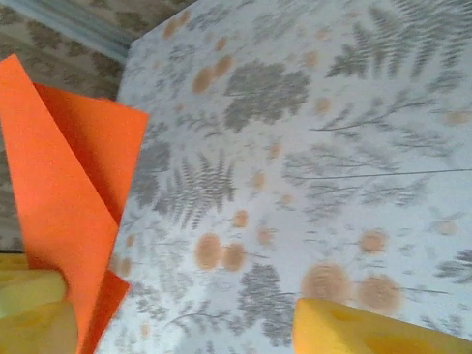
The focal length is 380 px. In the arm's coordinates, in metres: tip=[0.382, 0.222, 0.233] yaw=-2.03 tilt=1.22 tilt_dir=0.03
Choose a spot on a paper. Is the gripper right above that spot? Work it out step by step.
Paper: at (67, 185)
Going straight down, the gripper lands: right of the picture
Gap right in the picture ≈ -0.090 m
Gap up in the picture ≈ 0.078 m
Picture right, in the arm's axes = (cos(yaw), sin(yaw)) = (cos(-2.03), sin(-2.03)) = (-0.443, -0.896)
Picture up, in the arm's axes = (-sin(yaw), cos(yaw)) = (0.896, -0.443)
Move = gap right * picture right + gap up * picture up = -0.090 * (-0.443, -0.896) + 0.078 * (0.896, -0.443) = (0.110, 0.046) m
Target = tip + move = (0.382, 0.222) + (0.110, 0.046) = (0.492, 0.268) m
Distance to move = sqrt(0.110^2 + 0.046^2) = 0.119 m
Lined up (within 0.02 m)? 0.119 >= 0.02, so no
